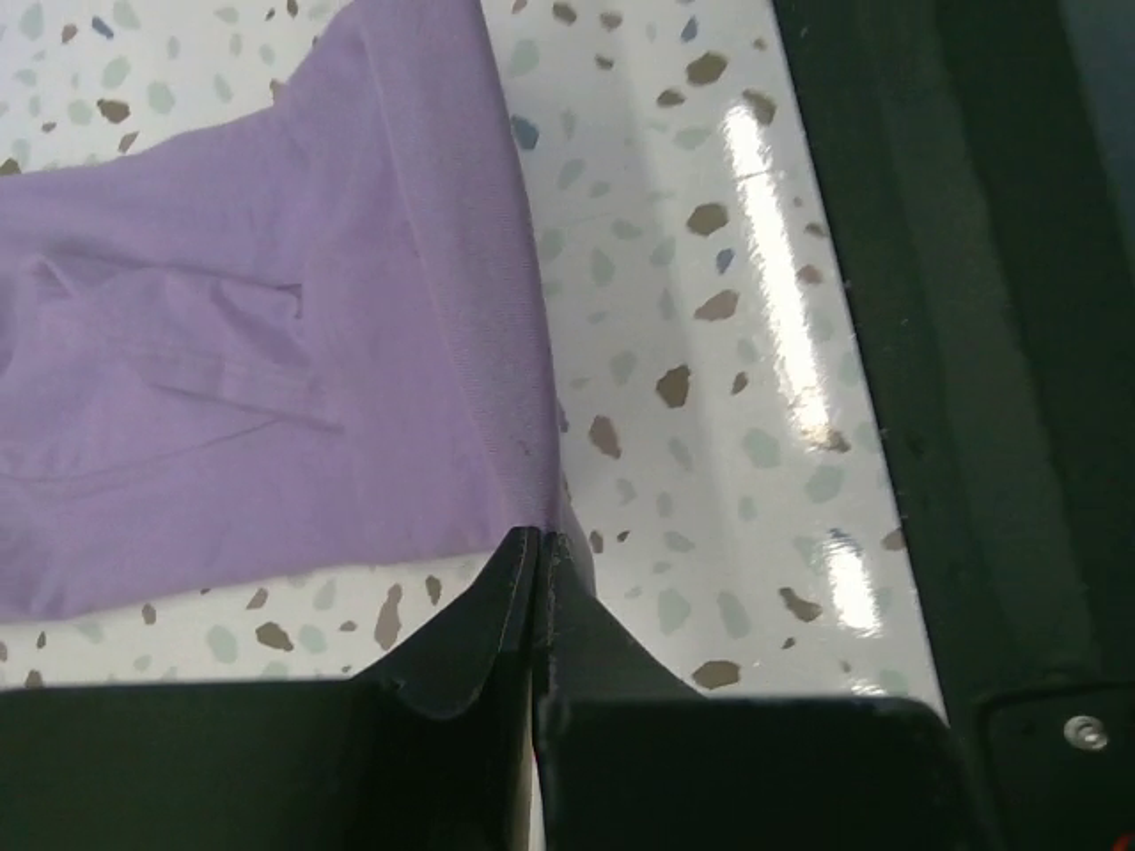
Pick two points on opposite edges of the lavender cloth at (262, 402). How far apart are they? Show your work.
Real size ≈ 22.5 cm
Opposite edges: (219, 128), (289, 571)
Apparent size = √((289 − 219)² + (571 − 128)²) = 448 px
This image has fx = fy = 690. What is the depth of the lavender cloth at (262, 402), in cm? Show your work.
Depth = focal length × real size / apparent size = 690 × 22.5 / 448 = 34.7 cm
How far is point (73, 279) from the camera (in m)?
0.343
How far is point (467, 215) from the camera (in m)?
0.197
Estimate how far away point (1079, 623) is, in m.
0.279
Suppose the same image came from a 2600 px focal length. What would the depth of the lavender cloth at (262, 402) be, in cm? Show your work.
Depth = focal length × real size / apparent size = 2600 × 22.5 / 448 = 130.6 cm
